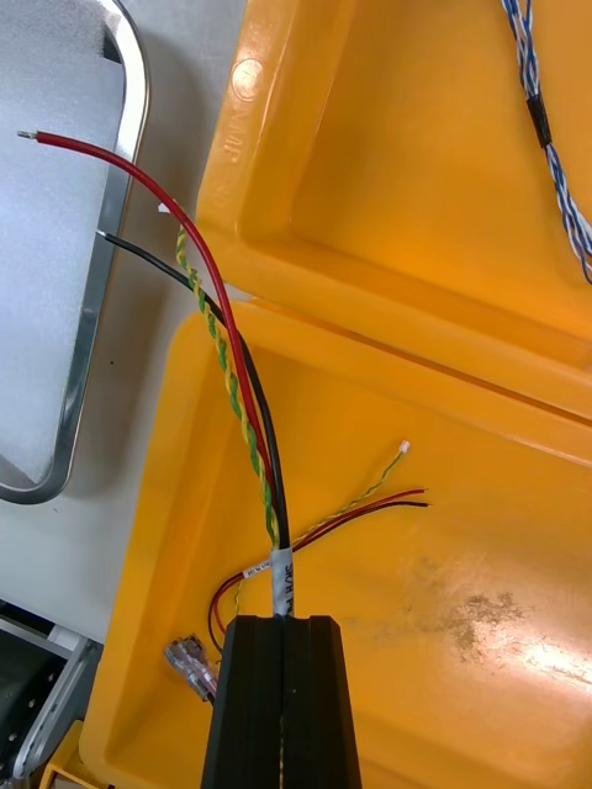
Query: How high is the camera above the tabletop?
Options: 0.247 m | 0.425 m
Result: 0.247 m
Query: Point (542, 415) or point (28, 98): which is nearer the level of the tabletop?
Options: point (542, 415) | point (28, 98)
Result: point (28, 98)
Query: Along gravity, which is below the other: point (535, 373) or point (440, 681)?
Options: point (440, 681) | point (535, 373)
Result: point (440, 681)
